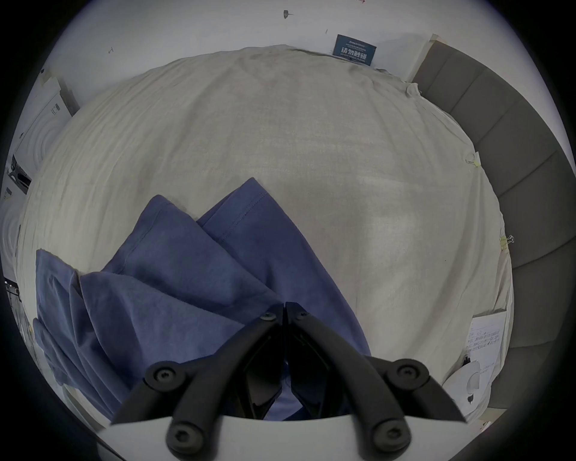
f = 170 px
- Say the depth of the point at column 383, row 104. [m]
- 0.241 metres
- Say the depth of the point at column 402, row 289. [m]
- 0.127 metres
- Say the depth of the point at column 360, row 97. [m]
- 0.238 metres
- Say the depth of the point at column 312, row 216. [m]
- 0.143 metres
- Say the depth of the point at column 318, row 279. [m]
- 0.123 metres
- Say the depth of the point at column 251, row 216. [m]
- 0.136 metres
